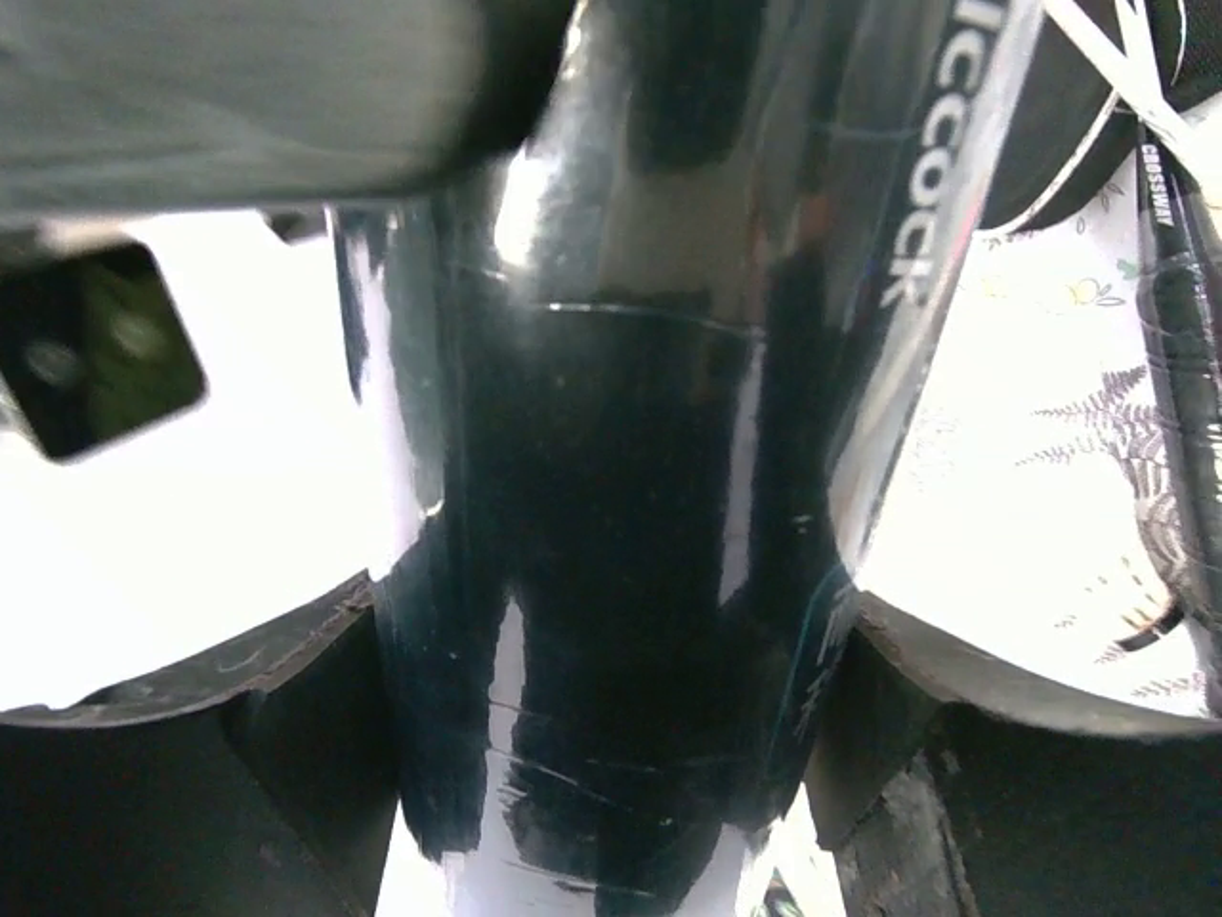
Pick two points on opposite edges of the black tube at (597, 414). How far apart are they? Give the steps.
True size: about 5.4 cm
Edges: (348, 336), (877, 502)
Size in the image = sqrt((877 - 348)^2 + (502 - 336)^2) = 554 px
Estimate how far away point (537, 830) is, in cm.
8.6
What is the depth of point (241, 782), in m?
0.07
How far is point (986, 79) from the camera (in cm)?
5.4
